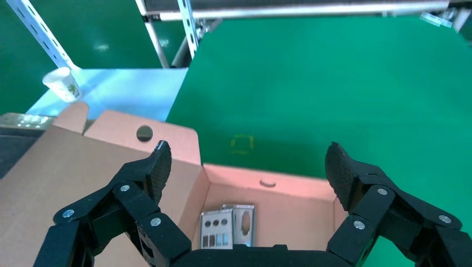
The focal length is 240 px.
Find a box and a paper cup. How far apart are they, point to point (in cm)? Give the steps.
Box: pixel (71, 163), depth ≈ 31.3 cm
Paper cup: pixel (58, 80), depth ≈ 65.6 cm
Offset in the image plane ≈ 33.2 cm
Depth offset = 65.6 − 31.3 = 34.3 cm
Total distance = √(offset in the image plane² + depth offset²) = √(33.2² + 34.3²) = 47.7 cm
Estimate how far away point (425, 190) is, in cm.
31.3
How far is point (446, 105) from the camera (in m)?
0.396
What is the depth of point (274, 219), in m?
0.308
